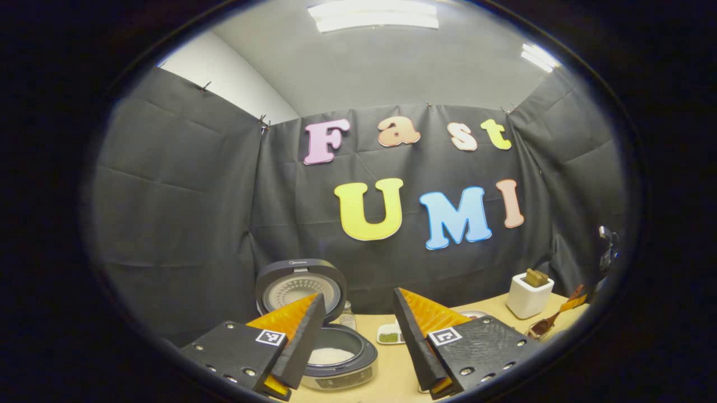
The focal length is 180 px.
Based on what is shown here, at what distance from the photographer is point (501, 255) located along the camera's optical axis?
2.263ft

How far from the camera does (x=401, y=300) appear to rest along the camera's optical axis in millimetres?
127

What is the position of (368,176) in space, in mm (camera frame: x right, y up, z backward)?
(56, 165, -960)

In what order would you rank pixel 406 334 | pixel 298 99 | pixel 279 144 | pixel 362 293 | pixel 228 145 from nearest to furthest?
1. pixel 406 334
2. pixel 362 293
3. pixel 228 145
4. pixel 279 144
5. pixel 298 99

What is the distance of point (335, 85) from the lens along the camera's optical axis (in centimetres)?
205.7

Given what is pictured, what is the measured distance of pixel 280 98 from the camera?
6.962 feet

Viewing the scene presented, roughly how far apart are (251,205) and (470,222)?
130.0 centimetres

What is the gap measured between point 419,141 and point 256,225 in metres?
1.158

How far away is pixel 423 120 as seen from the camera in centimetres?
100.5

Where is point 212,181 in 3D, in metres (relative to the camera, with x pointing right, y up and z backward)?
(-0.803, 0.133, -0.741)

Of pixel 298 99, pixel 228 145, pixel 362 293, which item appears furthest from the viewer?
pixel 298 99

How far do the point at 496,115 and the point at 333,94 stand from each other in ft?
7.369

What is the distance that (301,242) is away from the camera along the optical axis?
0.915 m

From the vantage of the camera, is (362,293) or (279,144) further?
(279,144)

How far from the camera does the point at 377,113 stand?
1.090 meters

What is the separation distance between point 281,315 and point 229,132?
127.4 centimetres

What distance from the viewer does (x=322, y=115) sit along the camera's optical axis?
1.166 meters

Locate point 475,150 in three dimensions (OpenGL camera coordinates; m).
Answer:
(0.719, 0.364, -0.876)

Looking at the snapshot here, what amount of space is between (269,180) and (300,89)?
205.6 centimetres

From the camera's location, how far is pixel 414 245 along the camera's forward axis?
31.68 inches

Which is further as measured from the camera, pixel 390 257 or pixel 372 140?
pixel 372 140

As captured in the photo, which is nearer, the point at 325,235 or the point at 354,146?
the point at 325,235

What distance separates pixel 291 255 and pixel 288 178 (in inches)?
20.80
